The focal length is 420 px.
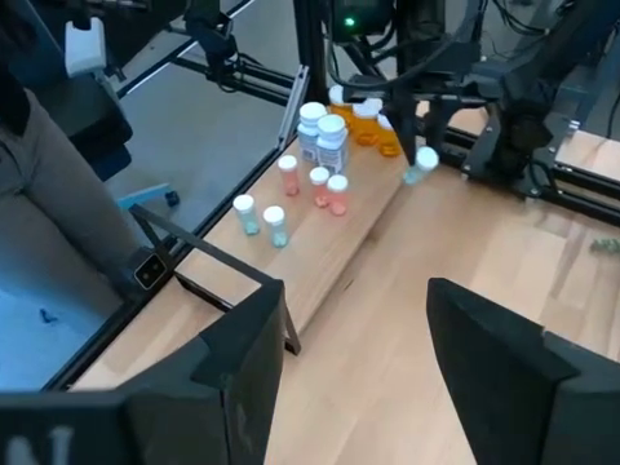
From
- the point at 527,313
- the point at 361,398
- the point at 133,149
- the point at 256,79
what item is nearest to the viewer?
the point at 361,398

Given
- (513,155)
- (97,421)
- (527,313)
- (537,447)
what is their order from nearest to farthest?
(97,421) → (537,447) → (527,313) → (513,155)

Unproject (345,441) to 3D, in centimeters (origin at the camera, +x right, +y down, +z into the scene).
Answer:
(4.1, 23.7, 46.9)

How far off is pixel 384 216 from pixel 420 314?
17.2 cm

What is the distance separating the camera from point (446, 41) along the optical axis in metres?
0.411

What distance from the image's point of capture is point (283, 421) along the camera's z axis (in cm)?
48.8

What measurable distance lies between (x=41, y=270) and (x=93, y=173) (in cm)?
25.0

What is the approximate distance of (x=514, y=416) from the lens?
6.8cm

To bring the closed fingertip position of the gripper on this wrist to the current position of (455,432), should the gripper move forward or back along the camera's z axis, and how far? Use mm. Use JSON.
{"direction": "forward", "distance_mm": 354}

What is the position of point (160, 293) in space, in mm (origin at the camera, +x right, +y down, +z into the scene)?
(-215, 89, 607)

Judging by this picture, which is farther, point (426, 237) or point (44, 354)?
point (44, 354)

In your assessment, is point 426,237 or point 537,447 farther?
point 426,237

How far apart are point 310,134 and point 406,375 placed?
0.360 metres

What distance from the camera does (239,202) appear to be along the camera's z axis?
557mm

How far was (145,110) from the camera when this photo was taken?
7.540ft

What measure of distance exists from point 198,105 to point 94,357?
6.437 ft

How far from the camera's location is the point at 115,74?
2516 mm

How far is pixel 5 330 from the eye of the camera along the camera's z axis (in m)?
1.536

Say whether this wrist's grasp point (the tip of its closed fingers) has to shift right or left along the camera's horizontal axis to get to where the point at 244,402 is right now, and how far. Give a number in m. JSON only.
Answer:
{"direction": "left", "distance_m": 0.024}

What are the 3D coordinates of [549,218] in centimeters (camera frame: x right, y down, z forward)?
(36.8, -2.1, 62.3)

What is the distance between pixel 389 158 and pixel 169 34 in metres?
2.677

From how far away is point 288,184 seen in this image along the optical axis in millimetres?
617

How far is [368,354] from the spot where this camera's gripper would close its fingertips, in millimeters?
443

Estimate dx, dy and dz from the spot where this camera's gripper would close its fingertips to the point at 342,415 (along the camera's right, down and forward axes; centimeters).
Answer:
(2.5, 19.6, 37.6)

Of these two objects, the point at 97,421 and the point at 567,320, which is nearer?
the point at 97,421

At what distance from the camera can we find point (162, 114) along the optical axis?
7.444 ft

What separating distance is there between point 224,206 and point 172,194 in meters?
1.239
